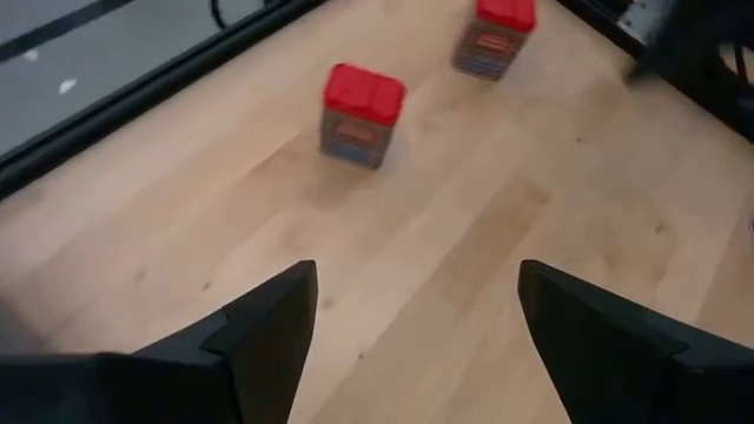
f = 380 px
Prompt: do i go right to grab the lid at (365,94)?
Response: no

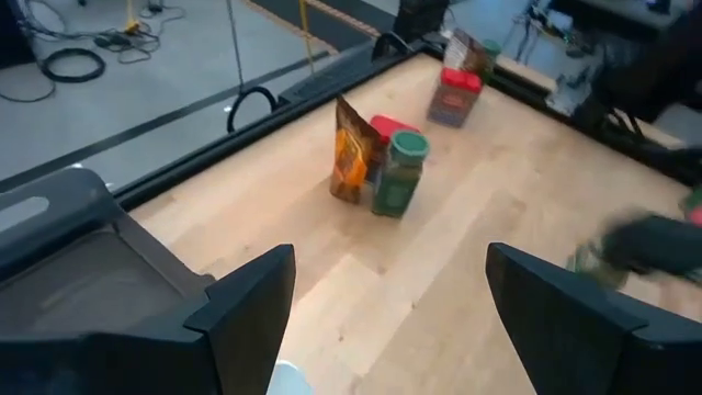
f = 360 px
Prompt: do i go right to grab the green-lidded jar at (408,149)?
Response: yes

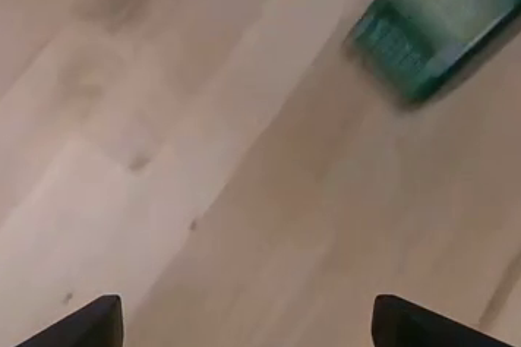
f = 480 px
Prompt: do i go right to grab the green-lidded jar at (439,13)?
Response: yes

